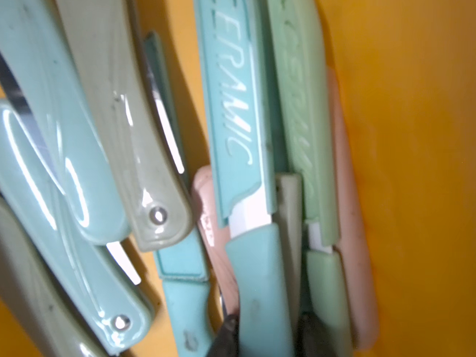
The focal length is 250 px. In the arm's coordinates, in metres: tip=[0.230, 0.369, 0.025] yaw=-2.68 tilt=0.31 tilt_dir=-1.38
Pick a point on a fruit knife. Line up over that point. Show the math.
Fruit knife: at (233, 123)
Spot straight below the gripper: (264, 329)
Error right in the image: about -0.010 m
Error up in the image: about 0.071 m
Image right, in the arm's axes = (cos(yaw), sin(yaw)) = (cos(-2.68), sin(-2.68)) = (-0.895, -0.445)
Image up, in the arm's axes = (-sin(yaw), cos(yaw)) = (0.445, -0.895)
Move = error right * image right + error up * image up = -0.010 * (-0.895, -0.445) + 0.071 * (0.445, -0.895) = (0.041, -0.059) m
New position = tip + move = (0.230, 0.369) + (0.041, -0.059) = (0.271, 0.310) m
Length of the move = sqrt(0.041^2 + (-0.059)^2) = 0.072 m
Lined up before moving (within 0.02 m)? 0.072 >= 0.02, so no
